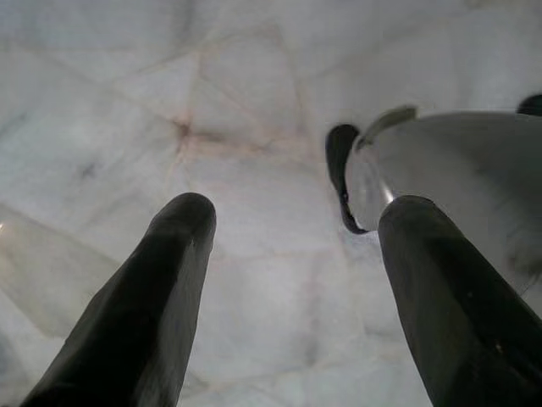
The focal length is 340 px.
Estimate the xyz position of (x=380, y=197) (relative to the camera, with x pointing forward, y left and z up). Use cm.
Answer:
(20.8, -6.7, 0.5)

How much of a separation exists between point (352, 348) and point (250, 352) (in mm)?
212

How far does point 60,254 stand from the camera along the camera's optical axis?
27.47 inches

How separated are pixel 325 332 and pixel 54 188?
61.1 centimetres

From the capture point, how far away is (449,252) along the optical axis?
70 millimetres

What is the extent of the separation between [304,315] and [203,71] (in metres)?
0.496

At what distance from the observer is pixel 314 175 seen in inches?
23.75

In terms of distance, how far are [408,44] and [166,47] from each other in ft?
1.321

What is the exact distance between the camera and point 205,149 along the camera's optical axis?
0.616 m

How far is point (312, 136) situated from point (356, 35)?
171mm

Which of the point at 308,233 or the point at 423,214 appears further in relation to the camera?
the point at 308,233

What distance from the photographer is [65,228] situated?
0.686m

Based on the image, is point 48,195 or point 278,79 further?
point 48,195

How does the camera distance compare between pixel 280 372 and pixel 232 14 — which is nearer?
pixel 232 14

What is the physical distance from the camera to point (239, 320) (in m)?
0.699

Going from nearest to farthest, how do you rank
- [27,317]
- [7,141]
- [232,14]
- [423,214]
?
[423,214], [232,14], [7,141], [27,317]

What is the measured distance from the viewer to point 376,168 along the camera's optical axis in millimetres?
231

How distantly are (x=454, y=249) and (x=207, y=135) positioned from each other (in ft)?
1.908

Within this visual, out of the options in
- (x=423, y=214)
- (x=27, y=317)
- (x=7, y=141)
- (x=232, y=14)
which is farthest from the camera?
(x=27, y=317)

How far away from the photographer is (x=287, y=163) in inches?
23.80

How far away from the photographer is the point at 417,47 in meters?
0.529

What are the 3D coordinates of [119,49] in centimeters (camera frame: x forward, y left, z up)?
(59.5, 26.9, 27.5)

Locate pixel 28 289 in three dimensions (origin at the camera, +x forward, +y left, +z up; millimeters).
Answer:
(721, 523, -181)
